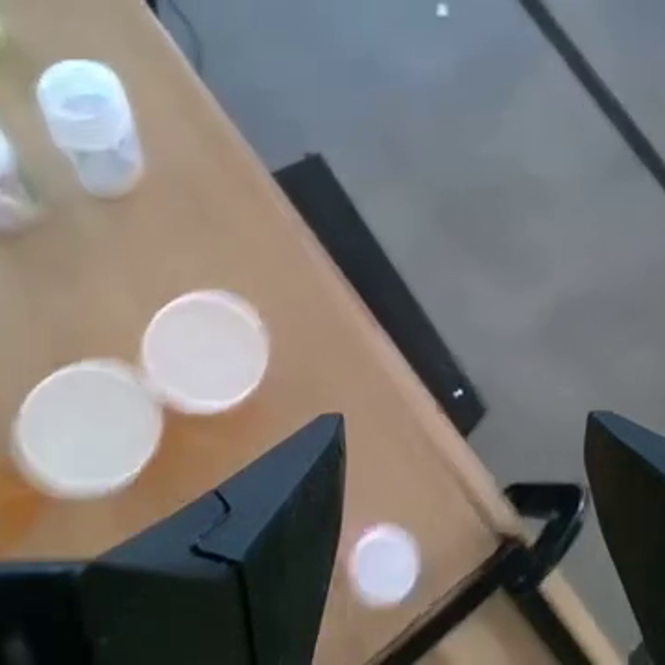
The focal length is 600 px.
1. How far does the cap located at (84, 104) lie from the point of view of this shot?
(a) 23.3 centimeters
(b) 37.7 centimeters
a
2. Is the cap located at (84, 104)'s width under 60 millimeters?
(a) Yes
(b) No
a
